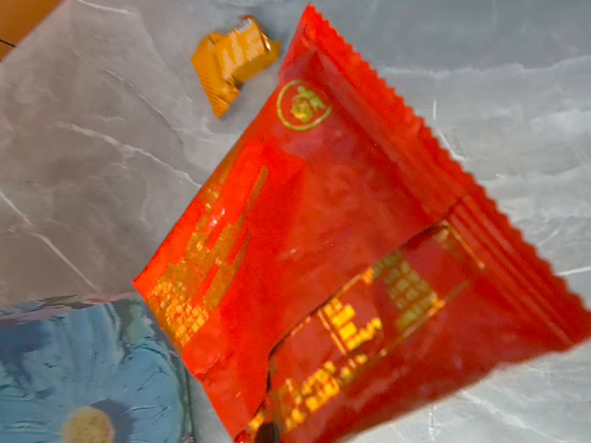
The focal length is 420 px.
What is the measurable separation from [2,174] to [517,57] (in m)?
0.550

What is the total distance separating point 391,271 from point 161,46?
0.373 meters

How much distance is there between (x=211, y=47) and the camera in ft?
1.120

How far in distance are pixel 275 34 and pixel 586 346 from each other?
28.2 cm

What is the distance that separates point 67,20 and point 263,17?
26.6 cm

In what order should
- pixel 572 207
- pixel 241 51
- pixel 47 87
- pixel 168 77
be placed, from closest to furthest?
pixel 572 207 → pixel 241 51 → pixel 168 77 → pixel 47 87

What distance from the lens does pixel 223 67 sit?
12.89 inches

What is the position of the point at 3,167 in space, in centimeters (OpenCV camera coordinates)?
(-35.5, -6.1, 49.7)

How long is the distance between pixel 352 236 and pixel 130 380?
0.801 feet

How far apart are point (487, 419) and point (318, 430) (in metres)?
0.206

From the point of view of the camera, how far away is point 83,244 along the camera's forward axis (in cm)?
42.0

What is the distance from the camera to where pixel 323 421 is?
0.083 metres

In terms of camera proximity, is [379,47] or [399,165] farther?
[379,47]

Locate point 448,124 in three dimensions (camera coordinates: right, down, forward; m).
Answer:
(0.096, -0.058, 0.263)

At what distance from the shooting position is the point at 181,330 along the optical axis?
116mm

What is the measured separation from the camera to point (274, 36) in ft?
1.077

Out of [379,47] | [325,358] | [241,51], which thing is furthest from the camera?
[241,51]

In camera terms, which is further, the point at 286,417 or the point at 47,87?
the point at 47,87

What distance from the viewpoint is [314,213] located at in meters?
0.093

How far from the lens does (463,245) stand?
8.0 centimetres

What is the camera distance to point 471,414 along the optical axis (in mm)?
251

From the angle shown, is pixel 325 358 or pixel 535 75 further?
pixel 535 75

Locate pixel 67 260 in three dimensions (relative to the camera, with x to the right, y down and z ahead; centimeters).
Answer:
(-23.7, 3.7, 43.1)
